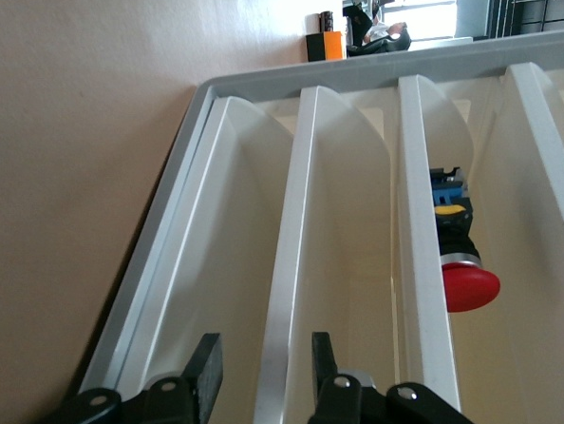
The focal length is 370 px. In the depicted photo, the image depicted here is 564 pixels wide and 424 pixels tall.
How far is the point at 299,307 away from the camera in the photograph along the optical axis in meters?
0.182

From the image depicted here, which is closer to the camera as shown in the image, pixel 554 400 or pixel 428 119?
pixel 554 400

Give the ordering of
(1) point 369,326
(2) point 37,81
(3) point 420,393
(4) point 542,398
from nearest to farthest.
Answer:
(3) point 420,393 < (2) point 37,81 < (4) point 542,398 < (1) point 369,326

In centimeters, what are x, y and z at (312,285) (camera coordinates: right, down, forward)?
(1.8, 4.3, 21.7)

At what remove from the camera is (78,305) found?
17.0 centimetres

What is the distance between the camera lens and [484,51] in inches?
9.09

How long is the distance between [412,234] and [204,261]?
0.414 ft

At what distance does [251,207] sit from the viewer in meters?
0.303

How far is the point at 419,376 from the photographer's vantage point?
0.458 feet

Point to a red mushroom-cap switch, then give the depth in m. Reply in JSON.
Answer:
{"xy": [469, 283], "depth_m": 0.169}

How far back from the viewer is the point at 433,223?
0.569 ft

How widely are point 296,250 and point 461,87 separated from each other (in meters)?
0.168

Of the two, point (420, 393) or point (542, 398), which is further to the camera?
point (542, 398)

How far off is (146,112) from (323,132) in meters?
0.123

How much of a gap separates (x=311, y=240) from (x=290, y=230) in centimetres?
3.0

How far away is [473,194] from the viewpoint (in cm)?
29.0

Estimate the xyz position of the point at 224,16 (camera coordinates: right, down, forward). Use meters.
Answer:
(-0.051, -0.174, 0.328)

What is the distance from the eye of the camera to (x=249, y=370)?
0.286 m
